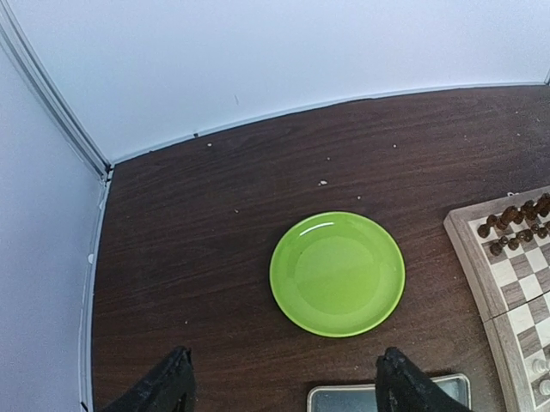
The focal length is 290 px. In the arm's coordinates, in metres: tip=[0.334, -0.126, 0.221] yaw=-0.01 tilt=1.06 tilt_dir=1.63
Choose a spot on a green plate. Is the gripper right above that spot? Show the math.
Green plate: at (337, 273)
Going straight down, the gripper lands at: (309, 385)
Gap right in the image: about 0.036 m
Gap up in the image: about 0.122 m
Image right, in the arm's axes = (cos(yaw), sin(yaw)) = (cos(-0.01), sin(-0.01)) = (1.000, -0.010)
Image up, in the arm's axes = (-sin(yaw), cos(yaw)) = (0.010, 1.000)
Move = gap right * image right + gap up * image up = 0.036 * (1.000, -0.010) + 0.122 * (0.010, 1.000) = (0.037, 0.122) m
New position = tip + move = (0.334, -0.126) + (0.037, 0.122) = (0.371, -0.004) m
Distance to move = sqrt(0.037^2 + 0.122^2) = 0.127 m
Lined up (within 0.02 m)? 0.127 >= 0.02, so no
